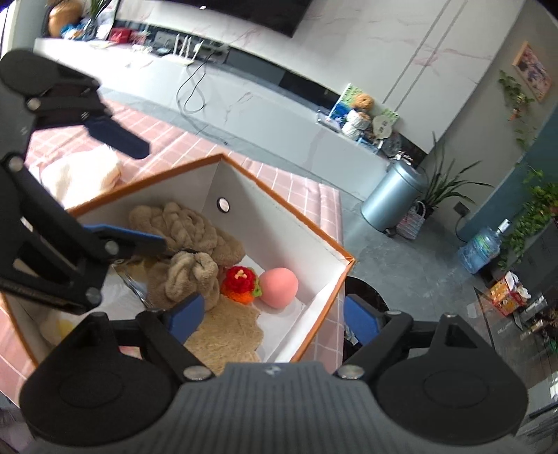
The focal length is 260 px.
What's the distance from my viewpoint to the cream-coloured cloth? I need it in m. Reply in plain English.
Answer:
0.316 meters, roughly.
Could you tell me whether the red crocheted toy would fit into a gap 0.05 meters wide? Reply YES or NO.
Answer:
YES
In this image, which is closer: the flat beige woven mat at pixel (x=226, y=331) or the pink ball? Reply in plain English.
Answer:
Closer: the flat beige woven mat
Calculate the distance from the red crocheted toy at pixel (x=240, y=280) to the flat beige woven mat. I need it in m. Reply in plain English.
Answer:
Looks like 0.063 meters.
